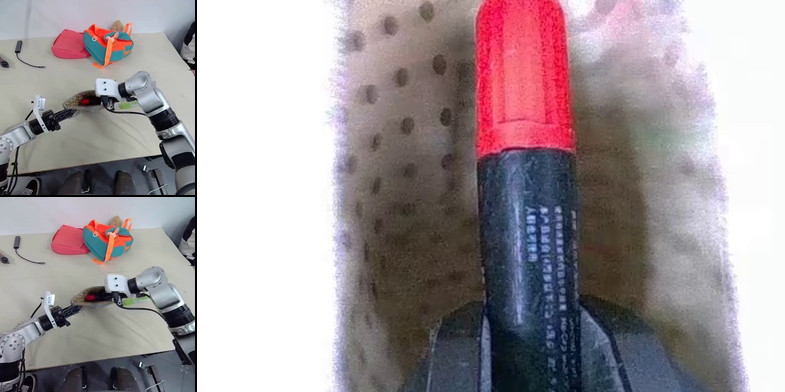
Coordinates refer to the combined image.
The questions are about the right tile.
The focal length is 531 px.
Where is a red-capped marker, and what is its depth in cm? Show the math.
Position in the image: (524, 72)
Edges: (485, 289), (575, 285)
Apparent size = √((575 - 485)² + (289 - 285)²) = 90 px
True size ≈ 1.5 cm
Depth = focal length × true size / apparent size = 531 × 1.5 / 90 = 8.8 cm
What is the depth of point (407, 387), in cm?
7.5
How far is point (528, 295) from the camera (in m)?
0.09
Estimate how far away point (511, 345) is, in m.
0.09
